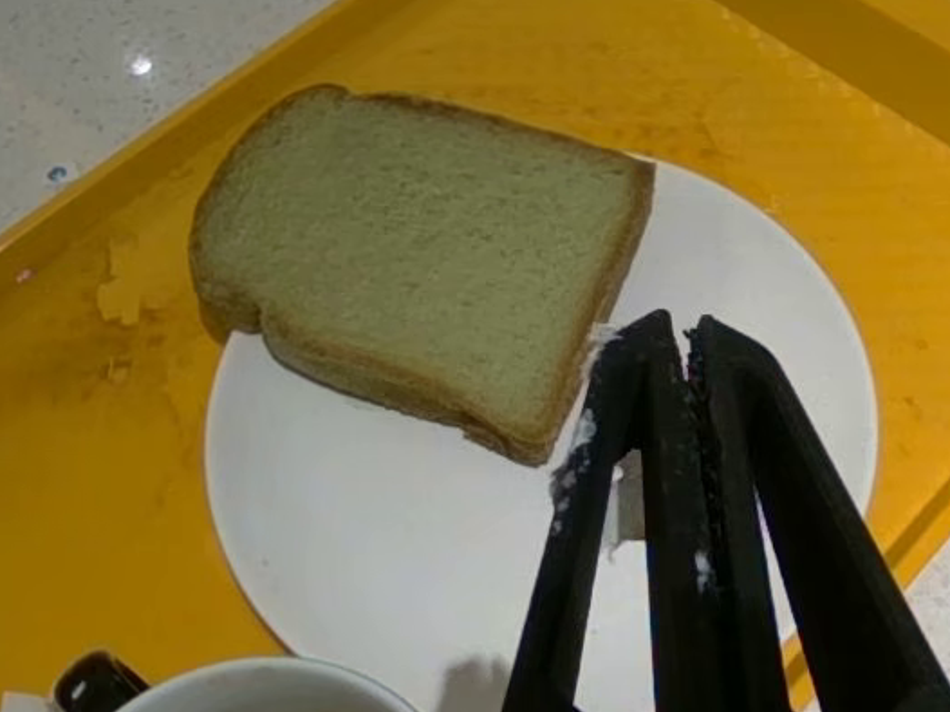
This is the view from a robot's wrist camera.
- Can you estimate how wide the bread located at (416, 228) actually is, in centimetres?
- Approx. 13.3 centimetres.
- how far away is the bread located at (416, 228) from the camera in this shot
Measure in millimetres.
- Approx. 378 millimetres.
